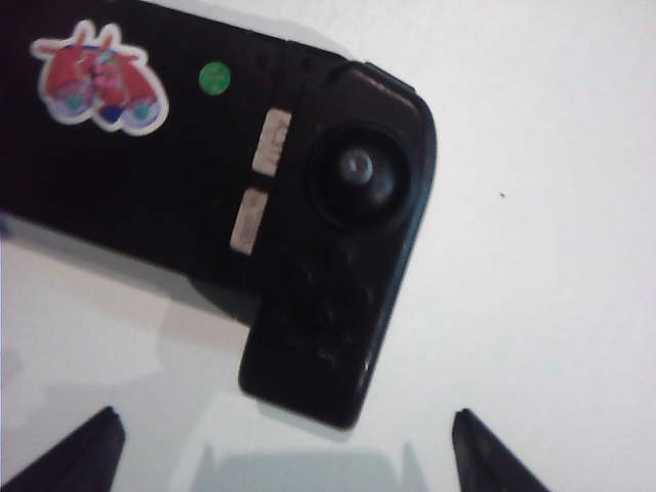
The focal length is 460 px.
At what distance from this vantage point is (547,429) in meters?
0.170

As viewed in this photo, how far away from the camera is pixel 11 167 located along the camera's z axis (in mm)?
153

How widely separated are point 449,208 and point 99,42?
125 mm

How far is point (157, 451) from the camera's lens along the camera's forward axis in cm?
19.9

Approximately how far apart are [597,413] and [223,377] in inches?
5.50

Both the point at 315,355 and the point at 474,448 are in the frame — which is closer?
the point at 474,448

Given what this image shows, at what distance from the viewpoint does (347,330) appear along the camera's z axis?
12.5cm

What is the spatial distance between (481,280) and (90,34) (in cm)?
15.2

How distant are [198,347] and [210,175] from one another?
0.261 ft

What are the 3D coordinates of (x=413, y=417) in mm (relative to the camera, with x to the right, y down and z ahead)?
(30, 66, 178)

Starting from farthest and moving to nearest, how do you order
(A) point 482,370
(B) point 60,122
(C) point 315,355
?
(A) point 482,370, (B) point 60,122, (C) point 315,355

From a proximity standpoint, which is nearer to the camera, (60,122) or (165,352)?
(60,122)

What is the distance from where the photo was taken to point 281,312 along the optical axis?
0.429ft

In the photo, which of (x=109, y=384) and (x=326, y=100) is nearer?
(x=326, y=100)

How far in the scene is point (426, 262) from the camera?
0.553ft

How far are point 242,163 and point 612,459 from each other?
0.166m

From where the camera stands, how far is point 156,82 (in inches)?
5.62

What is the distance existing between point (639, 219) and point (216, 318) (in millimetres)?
155

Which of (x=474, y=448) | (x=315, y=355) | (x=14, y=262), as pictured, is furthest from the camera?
(x=14, y=262)

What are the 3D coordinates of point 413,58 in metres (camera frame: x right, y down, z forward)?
(0.027, -0.063, 0.159)

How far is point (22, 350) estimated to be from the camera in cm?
20.2

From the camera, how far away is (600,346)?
163 mm

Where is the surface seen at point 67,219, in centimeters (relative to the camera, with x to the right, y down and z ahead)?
(-8.6, -0.8, 15.2)
